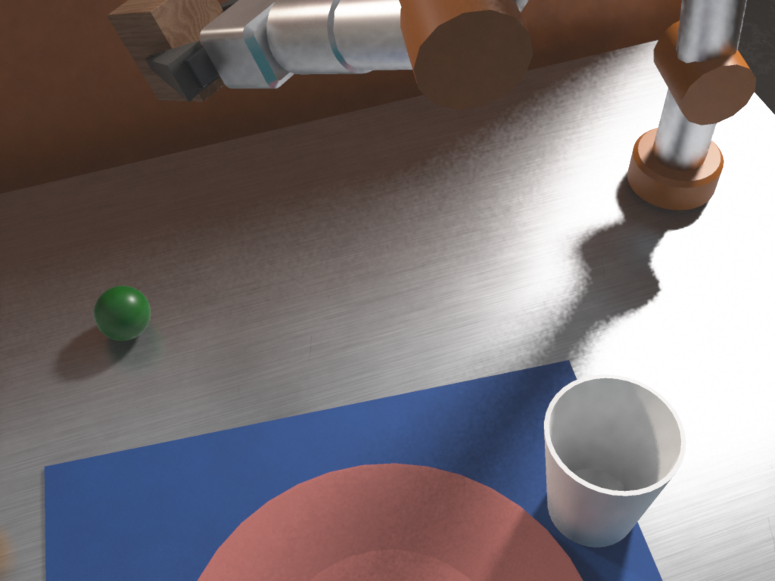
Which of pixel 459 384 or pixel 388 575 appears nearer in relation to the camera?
pixel 388 575

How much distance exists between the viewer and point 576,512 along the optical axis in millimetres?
619

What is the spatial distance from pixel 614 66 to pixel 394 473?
1.684ft

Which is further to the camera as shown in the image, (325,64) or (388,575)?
(388,575)

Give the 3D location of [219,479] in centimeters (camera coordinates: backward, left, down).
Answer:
(-69.6, 11.8, 13.3)

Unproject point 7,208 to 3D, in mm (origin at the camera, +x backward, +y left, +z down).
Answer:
(-870, 335, -72)

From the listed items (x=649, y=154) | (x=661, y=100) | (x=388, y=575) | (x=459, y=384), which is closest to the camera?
(x=388, y=575)

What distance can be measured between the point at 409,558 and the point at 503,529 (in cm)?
6.5

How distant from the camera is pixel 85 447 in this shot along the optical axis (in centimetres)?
71.6

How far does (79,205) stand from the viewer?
0.871 meters

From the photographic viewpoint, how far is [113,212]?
86.5 centimetres

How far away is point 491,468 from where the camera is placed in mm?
698

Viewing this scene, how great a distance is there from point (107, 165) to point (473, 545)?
1.730ft

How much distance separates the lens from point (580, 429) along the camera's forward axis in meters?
0.660

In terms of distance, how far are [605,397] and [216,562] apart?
0.894 ft

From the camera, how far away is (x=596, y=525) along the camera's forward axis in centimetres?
62.3

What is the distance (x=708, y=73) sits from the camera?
2.438 ft
